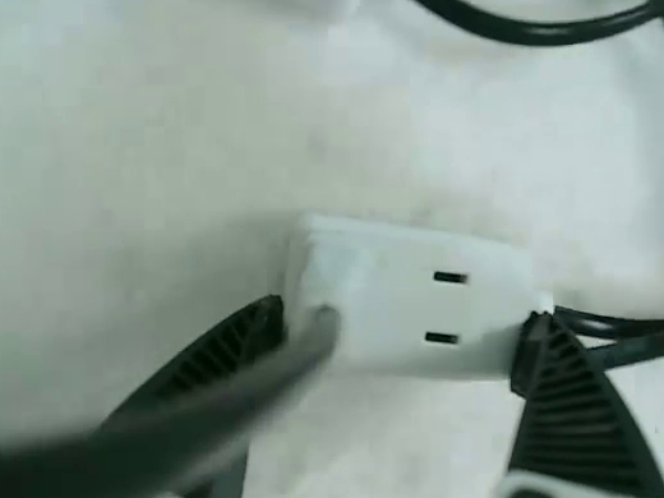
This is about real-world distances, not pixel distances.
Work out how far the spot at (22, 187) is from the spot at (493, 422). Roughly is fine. 0.12 m
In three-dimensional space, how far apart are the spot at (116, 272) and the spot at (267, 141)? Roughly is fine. 0.04 m
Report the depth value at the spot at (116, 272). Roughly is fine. 0.13 m
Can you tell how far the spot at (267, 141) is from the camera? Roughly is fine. 0.13 m
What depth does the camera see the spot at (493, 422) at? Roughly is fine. 0.13 m
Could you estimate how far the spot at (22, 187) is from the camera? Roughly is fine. 0.13 m
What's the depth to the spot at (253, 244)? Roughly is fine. 0.13 m
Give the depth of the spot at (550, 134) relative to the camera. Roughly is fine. 0.14 m
